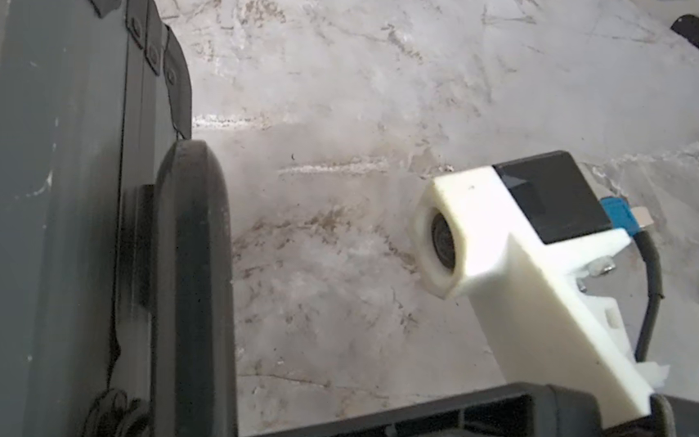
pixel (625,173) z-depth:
40.7 cm
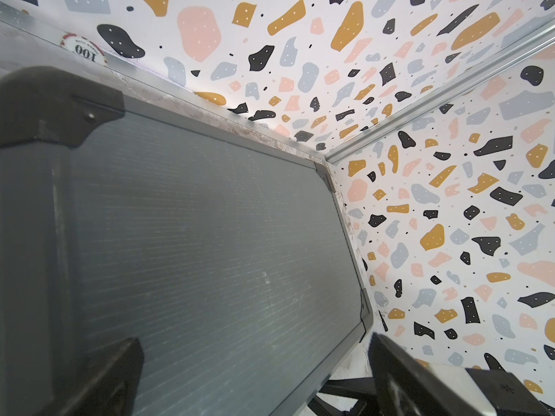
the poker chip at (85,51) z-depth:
22.6 cm
